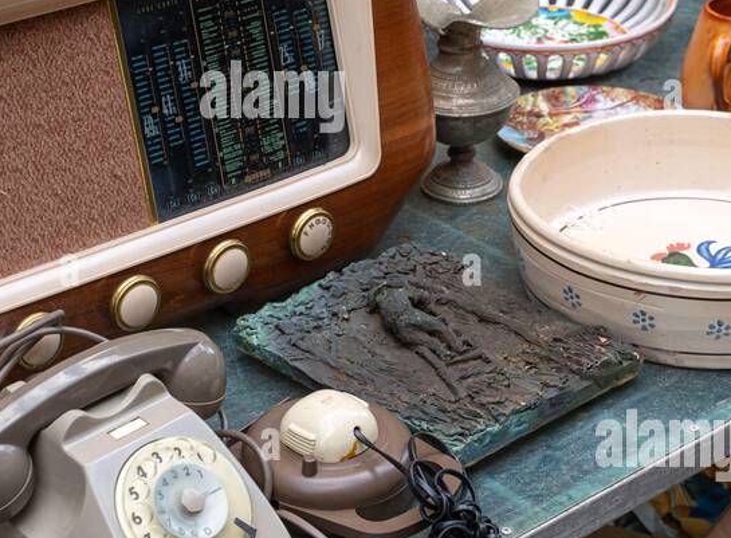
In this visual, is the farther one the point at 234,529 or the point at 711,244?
the point at 711,244

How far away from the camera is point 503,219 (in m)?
1.54

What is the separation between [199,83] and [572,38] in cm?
62

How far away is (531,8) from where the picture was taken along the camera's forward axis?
1484mm

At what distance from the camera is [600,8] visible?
1865 millimetres

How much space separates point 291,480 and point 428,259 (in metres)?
0.32

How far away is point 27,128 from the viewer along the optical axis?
3.93 feet

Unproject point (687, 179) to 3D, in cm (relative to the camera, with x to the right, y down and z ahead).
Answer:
(29, -8, 152)

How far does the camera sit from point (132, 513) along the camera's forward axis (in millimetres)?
1035

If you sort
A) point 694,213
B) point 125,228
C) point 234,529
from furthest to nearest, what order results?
point 694,213 > point 125,228 > point 234,529

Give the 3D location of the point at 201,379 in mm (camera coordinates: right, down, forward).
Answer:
(-112, 75, 1133)

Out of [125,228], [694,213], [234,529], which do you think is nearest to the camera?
[234,529]

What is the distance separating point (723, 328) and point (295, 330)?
0.33m

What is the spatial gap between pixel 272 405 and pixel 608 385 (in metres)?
0.26

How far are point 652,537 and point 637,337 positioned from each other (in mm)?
464

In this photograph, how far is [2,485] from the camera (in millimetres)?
1038

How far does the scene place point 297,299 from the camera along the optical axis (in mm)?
1358

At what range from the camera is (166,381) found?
1.13m

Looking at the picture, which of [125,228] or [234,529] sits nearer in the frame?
[234,529]

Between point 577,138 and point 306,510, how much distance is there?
1.64ft

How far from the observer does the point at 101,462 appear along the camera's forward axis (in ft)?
3.41

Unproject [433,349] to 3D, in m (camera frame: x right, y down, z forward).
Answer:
(0.05, 0.06, 1.30)
